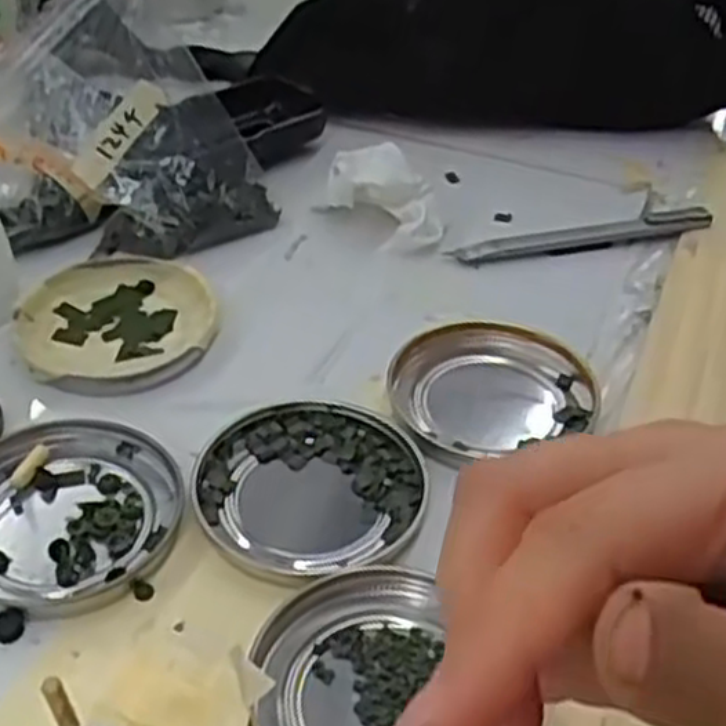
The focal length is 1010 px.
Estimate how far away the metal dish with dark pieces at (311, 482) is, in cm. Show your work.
Opposite edges: (192, 492), (427, 492)
Physical size ≈ 8.2 cm
Size in pixels = 427 − 192 = 235 px
Depth = focal length × physical size / size in pixels = 1010 × 8.2 / 235 = 35.2 cm
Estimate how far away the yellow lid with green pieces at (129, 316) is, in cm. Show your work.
Opposite edges: (14, 324), (218, 324)
Physical size ≈ 8.4 cm
Size in pixels = 218 − 14 = 204 px
Depth = focal length × physical size / size in pixels = 1010 × 8.4 / 204 = 41.6 cm
